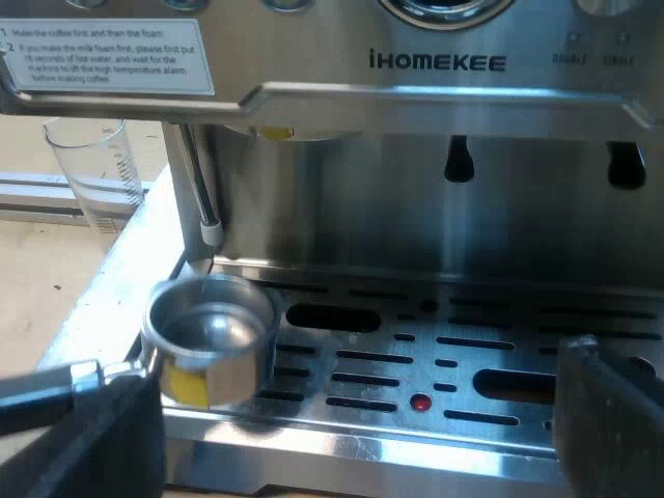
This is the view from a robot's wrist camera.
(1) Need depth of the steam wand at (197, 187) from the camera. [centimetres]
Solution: ~36.7 centimetres.
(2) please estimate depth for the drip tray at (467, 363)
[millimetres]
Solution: ~339 millimetres.
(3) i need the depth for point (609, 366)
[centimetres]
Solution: ~9.2 centimetres.
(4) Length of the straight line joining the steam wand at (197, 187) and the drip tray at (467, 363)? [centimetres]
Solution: ~18.1 centimetres.
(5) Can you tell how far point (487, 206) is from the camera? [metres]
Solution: ~0.352 metres.
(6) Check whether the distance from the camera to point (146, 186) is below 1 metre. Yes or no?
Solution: Yes.
